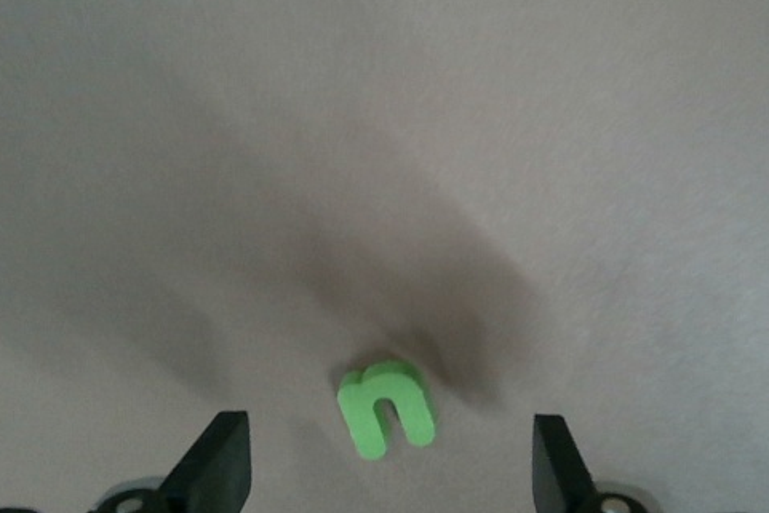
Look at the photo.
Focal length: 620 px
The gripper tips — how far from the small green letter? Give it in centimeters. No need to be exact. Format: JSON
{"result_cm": 2}
